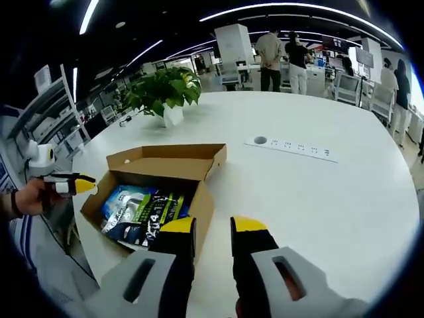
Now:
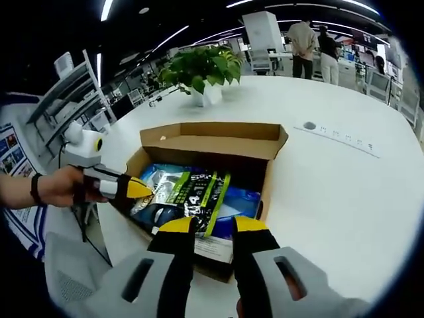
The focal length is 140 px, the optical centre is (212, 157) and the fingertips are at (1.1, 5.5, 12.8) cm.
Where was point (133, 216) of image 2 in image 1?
[107, 233]
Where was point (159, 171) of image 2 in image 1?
[123, 192]
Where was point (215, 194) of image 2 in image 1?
[171, 212]
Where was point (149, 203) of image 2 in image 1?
[118, 222]
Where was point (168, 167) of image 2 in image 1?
[131, 188]
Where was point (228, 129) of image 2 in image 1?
[182, 151]
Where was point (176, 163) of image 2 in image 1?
[137, 184]
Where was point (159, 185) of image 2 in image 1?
[125, 206]
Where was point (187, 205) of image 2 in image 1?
[149, 222]
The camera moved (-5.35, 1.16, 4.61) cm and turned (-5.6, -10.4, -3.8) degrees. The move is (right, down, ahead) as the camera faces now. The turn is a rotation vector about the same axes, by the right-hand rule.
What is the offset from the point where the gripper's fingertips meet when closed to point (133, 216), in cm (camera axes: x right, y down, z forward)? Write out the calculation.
Match in image 1: (107, 233)
Lens distortion: too large to triangulate
Estimated depth ≈ 19.3 cm
Right of the camera ≈ -13.3 cm
Down from the camera ≈ 9.9 cm
Offset = (right, down, depth) − fingertips = (-13.3, 9.9, 19.3) − (1.1, 5.5, 12.8) = (-14.4, 4.4, 6.5) cm
Between the fingers? no
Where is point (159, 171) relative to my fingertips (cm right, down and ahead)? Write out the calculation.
Match in image 1: (123, 192)
Lens distortion: too large to triangulate
Estimated depth ≈ 29.7 cm
Right of the camera ≈ -12.0 cm
Down from the camera ≈ 3.3 cm
Offset = (right, down, depth) − fingertips = (-12.0, 3.3, 29.7) − (1.1, 5.5, 12.8) = (-13.1, -2.2, 16.9) cm
Between the fingers? no
